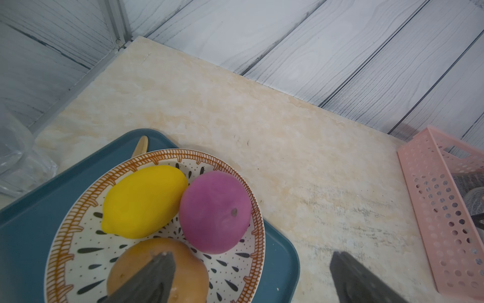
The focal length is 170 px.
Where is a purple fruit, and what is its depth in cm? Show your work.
Position in the image: (215, 205)
Opposite edges: (188, 186), (240, 238)
Span in the image = √((240 - 188)² + (238 - 186)²) = 74 px
Physical span ≈ 7.6 cm
Distance = focal length · physical span / span in the image = 170 · 7.6 / 74 = 17.5 cm
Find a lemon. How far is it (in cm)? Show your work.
Position in the image: (142, 202)
Opposite edges: (128, 175), (158, 229)
Span in the image = √((158 - 128)² + (229 - 175)²) = 62 px
Physical span ≈ 6.2 cm
Distance = focal length · physical span / span in the image = 170 · 6.2 / 62 = 17.0 cm
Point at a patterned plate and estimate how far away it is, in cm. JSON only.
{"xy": [84, 253], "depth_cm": 16.7}
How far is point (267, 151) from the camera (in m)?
0.326
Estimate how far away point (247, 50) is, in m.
0.395
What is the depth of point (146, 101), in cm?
30.0
